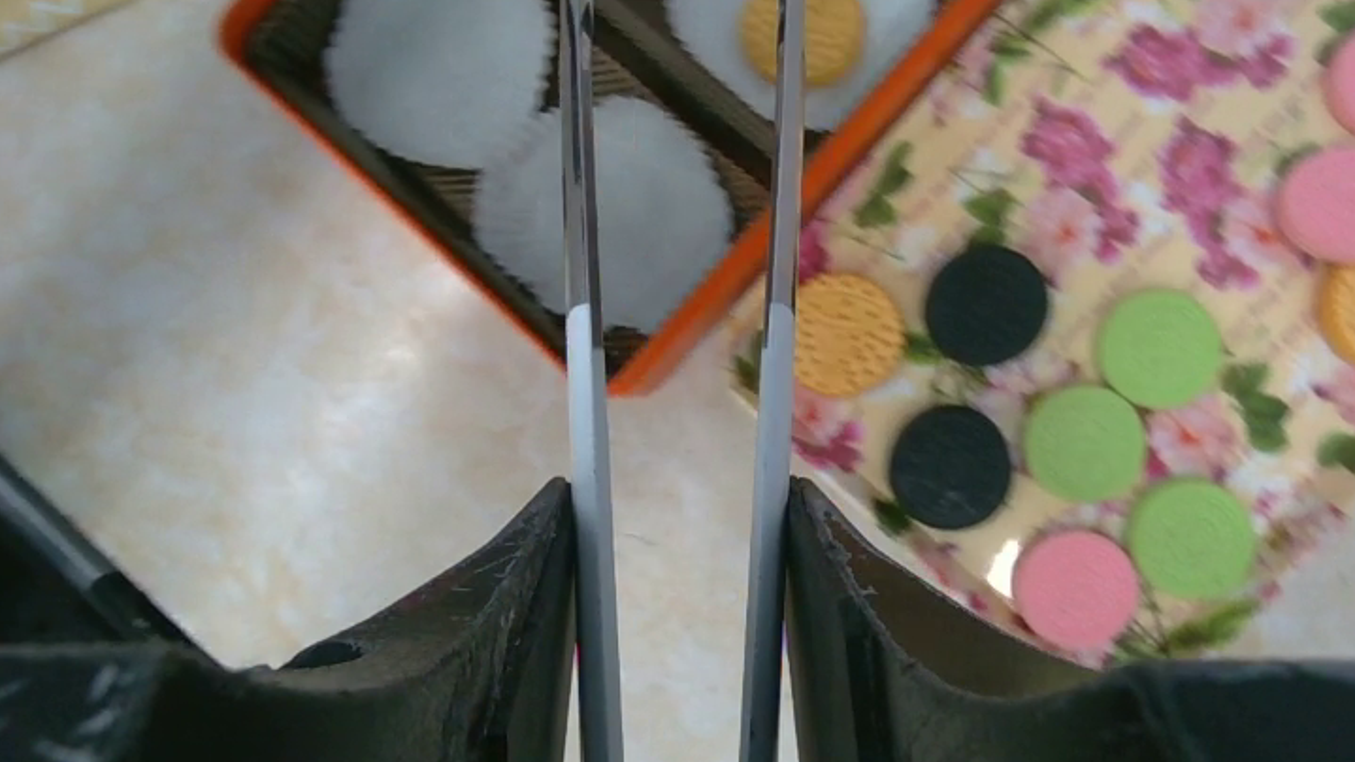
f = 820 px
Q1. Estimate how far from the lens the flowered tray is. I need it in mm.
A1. Approximately 310 mm

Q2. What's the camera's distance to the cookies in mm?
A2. Approximately 300 mm

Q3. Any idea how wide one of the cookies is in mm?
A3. Approximately 45 mm

